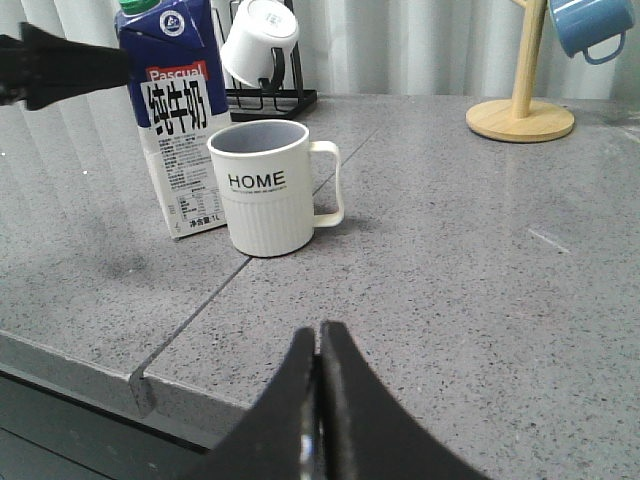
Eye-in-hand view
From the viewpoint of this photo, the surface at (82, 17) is 100.7 cm away.
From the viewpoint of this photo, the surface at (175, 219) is 44.8 cm away.
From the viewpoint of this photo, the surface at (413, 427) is 7.3 cm away.
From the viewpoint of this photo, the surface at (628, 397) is 27.2 cm away.
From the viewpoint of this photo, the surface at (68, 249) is 46.5 cm away.
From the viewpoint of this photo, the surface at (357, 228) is 45.1 cm away.
